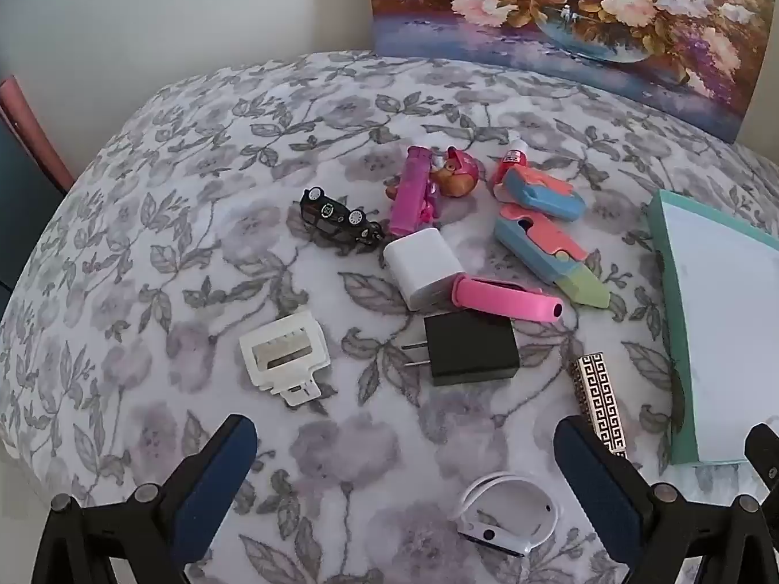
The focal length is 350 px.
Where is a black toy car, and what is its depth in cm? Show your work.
Location: (339, 218)
Edge pixels: (330, 240), (347, 207)
Apparent size = sqrt((347 - 330)^2 + (240 - 207)^2) = 37 px
Physical size: about 2.7 cm
Depth = focal length * physical size / apparent size = 350 * 2.7 / 37 = 25.5 cm
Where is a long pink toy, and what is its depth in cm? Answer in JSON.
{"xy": [413, 192], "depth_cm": 24.3}
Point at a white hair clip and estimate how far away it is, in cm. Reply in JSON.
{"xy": [285, 359], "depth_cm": 20.8}
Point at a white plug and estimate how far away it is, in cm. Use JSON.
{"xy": [424, 266], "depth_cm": 22.2}
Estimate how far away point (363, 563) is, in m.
0.169
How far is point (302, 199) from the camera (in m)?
0.254
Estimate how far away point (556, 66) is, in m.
0.362
